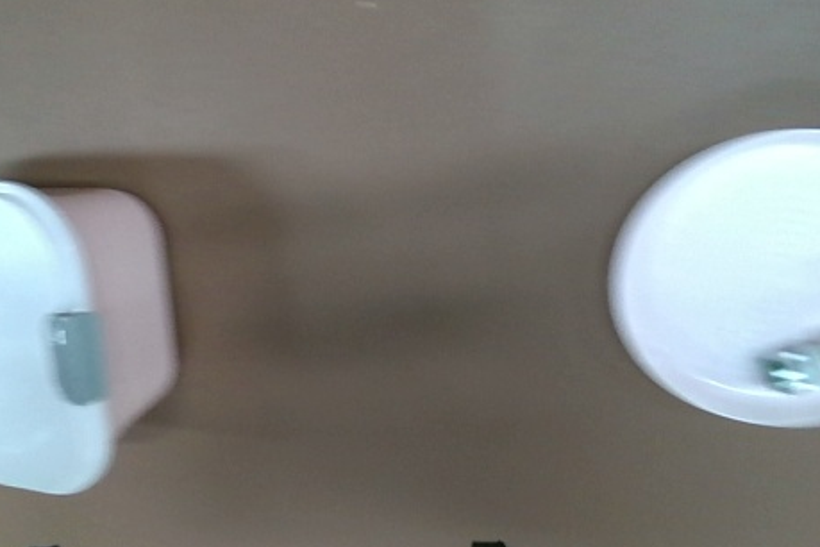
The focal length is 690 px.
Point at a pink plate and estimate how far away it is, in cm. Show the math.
Pixel: (731, 276)
Endpoints: (744, 136), (744, 420)
Span in the image = 420 - 136 = 284 px
Physical span ~ 18.1 cm
Depth = focal length * physical span / span in the image = 690 * 18.1 / 284 = 44.0 cm
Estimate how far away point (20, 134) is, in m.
0.629
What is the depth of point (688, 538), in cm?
49.8
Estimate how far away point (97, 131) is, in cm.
59.6
